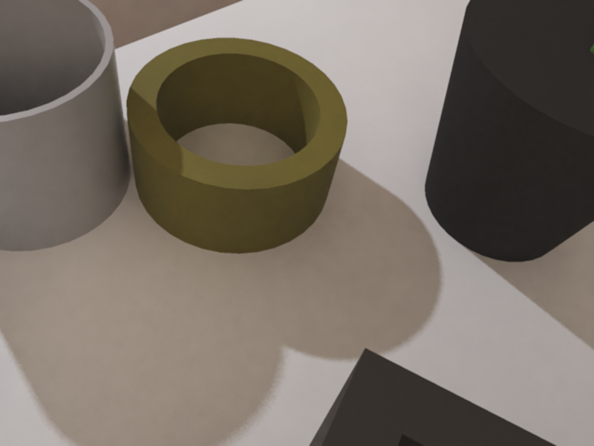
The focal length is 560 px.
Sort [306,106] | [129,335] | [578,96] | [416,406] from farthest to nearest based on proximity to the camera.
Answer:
[306,106], [129,335], [578,96], [416,406]

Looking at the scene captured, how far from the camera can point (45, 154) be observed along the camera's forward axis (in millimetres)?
215

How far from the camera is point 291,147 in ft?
1.04

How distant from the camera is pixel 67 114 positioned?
209 mm

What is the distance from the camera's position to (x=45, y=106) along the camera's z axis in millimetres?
202

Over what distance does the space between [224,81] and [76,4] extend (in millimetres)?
80

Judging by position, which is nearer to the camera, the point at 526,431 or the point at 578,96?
the point at 526,431

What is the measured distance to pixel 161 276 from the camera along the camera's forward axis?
256 millimetres

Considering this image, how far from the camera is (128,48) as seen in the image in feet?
1.14

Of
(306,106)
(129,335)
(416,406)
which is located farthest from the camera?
(306,106)

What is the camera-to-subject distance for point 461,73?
23.8 centimetres

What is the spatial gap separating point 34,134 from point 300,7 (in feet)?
0.83

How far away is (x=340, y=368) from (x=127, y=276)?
103mm

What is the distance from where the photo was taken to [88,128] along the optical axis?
224 millimetres

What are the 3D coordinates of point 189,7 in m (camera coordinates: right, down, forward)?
(-0.119, -0.239, 0.623)

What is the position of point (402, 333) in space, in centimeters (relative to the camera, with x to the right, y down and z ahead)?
(4.8, 5.0, 25.7)

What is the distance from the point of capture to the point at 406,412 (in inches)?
4.35

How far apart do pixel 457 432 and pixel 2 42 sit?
262mm

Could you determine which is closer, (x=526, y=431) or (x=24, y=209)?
(x=526, y=431)

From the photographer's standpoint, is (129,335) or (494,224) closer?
(129,335)

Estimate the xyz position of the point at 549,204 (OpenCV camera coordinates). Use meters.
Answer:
(0.108, -0.008, 0.240)

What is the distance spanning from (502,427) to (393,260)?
17.1 cm

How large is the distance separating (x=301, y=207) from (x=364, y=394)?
0.503 feet
